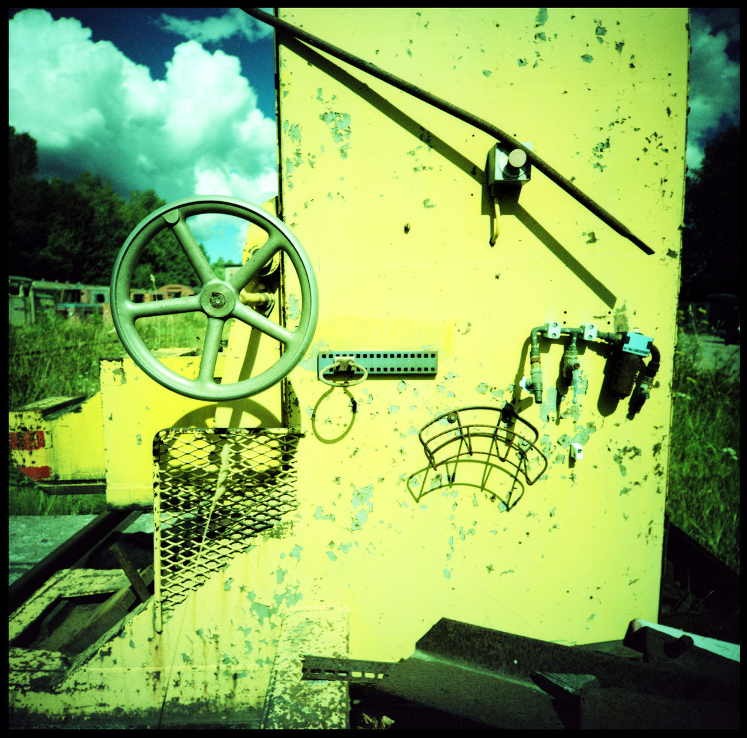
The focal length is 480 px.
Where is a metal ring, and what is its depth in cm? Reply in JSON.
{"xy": [344, 383], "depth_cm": 103.6}
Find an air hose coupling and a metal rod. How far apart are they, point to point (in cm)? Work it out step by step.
Air hose coupling: pixel (648, 376), depth ≈ 105.2 cm
Metal rod: pixel (453, 112), depth ≈ 99.4 cm
Difference in the image plane ≈ 69.9 cm
Depth difference = 105.2 − 99.4 = 5.8 cm
Distance = √(difference in the image plane² + depth difference²) = √(69.9² + 5.8²) = 70.1 cm
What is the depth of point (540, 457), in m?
1.087
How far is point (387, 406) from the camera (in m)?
1.076
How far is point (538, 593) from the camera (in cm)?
109.6
